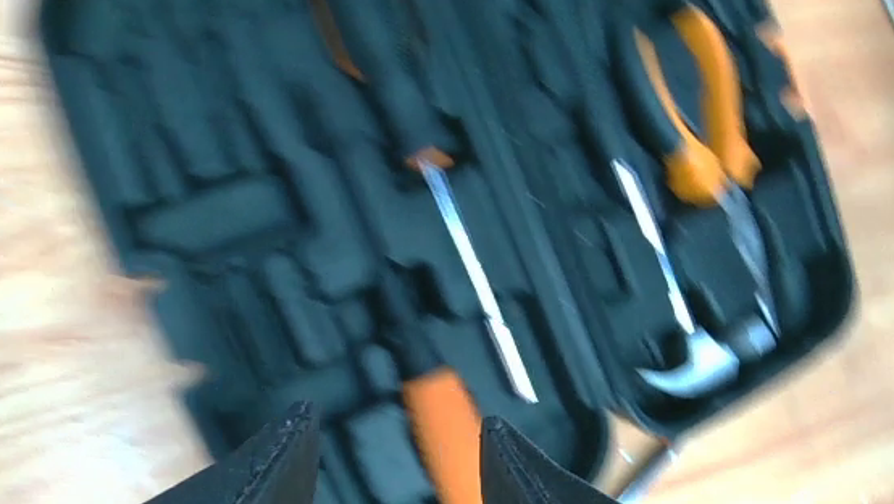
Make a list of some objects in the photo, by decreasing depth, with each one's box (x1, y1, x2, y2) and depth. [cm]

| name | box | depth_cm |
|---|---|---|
| orange handled pliers | [616, 2, 778, 334] | 28.2 |
| metal rod | [418, 158, 537, 404] | 25.4 |

